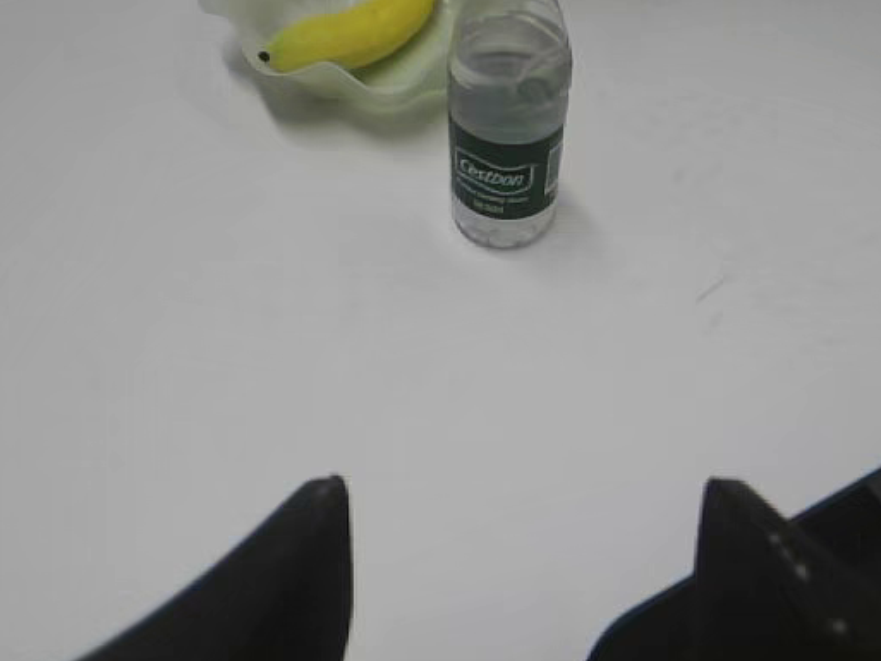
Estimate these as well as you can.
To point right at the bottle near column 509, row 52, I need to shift 0 centimeters left and 5 centimeters up.
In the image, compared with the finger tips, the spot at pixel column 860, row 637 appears lower.
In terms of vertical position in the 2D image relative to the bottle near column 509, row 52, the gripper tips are further down.
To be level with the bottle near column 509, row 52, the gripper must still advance 30 centimeters.
